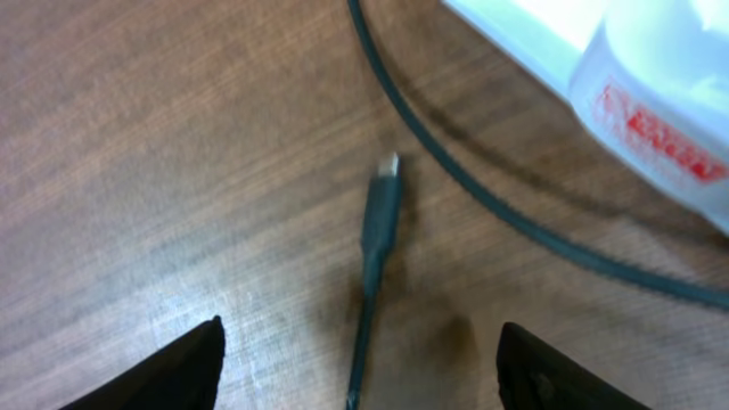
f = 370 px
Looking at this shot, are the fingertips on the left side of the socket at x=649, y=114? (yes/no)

yes

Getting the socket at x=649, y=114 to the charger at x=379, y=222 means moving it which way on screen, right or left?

left

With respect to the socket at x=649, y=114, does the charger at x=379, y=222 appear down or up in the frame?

down

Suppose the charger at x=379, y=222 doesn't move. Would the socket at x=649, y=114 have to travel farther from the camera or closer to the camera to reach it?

farther

